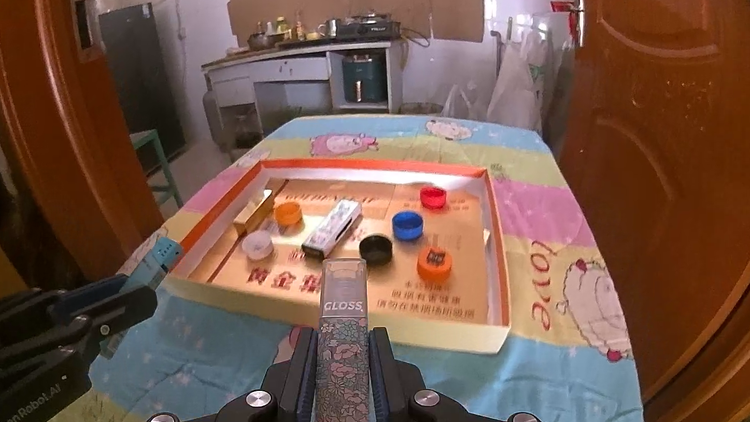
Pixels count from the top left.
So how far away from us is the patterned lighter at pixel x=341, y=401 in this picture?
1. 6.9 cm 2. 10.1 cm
2. 10.1 cm
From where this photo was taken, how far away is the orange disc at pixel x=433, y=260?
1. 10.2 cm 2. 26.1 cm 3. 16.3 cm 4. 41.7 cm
2. 26.1 cm
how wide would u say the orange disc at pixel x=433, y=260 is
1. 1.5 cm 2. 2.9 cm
2. 2.9 cm
